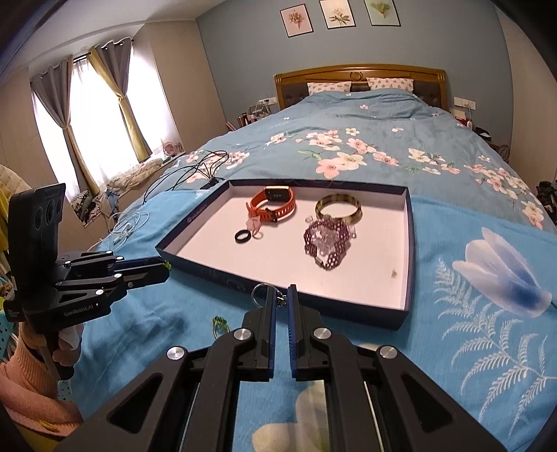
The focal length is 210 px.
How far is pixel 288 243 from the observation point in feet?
0.833

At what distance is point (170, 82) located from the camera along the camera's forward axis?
1.720m

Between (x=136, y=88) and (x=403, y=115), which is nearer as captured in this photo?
(x=403, y=115)

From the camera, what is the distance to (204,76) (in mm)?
2068

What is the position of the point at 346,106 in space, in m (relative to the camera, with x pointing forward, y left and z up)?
(1.348, -0.515, 1.028)

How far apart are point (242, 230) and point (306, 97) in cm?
197.5

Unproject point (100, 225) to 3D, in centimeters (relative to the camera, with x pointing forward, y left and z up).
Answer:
(149.2, 168.8, 15.0)

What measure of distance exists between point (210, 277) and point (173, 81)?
270.4 centimetres

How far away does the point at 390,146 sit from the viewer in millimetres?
682

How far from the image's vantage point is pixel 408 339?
0.446 feet

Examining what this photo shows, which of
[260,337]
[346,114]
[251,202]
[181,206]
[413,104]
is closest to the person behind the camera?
[260,337]

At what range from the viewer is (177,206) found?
415 millimetres

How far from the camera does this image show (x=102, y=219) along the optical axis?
1.498 metres

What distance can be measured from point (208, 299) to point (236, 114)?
294.3 cm

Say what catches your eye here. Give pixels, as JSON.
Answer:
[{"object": "small chain", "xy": [260, 294]}]

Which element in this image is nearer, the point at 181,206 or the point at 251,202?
the point at 251,202

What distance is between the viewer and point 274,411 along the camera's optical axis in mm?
120

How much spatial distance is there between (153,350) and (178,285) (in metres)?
0.091
